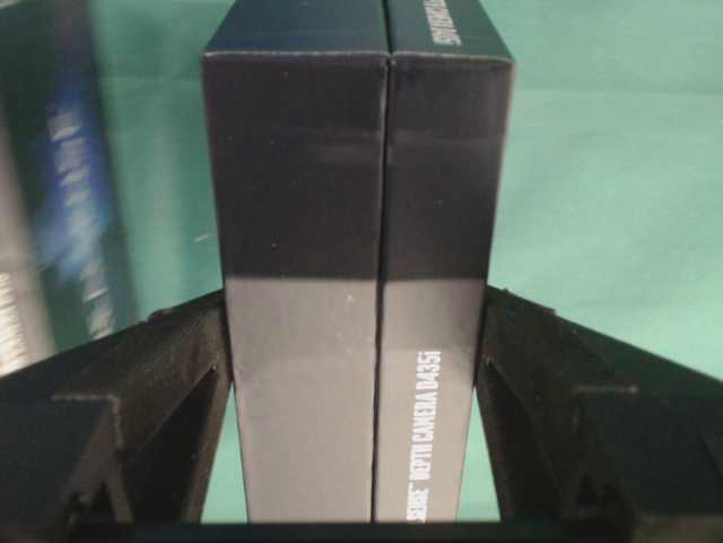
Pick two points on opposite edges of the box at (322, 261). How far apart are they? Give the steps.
Actual span ≈ 4.7 cm
Endpoints: (221, 261), (488, 261)
Span in the image = 488 - 221 = 267 px
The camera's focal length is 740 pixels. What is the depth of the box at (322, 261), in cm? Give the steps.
Distance = focal length * actual span / span in the image = 740 * 4.7 / 267 = 13.0 cm
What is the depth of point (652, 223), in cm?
28.7
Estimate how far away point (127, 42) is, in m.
0.249
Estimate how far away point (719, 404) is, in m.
0.088
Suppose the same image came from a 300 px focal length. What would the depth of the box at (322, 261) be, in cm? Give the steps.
Distance = focal length * actual span / span in the image = 300 * 4.7 / 267 = 5.3 cm
